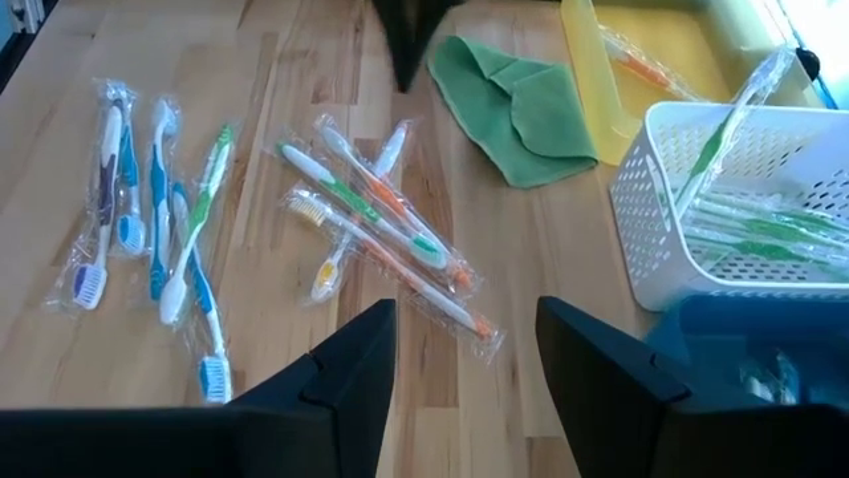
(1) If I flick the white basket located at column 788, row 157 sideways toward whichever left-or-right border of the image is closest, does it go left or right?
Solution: right
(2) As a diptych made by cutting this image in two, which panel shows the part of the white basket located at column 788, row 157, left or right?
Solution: right
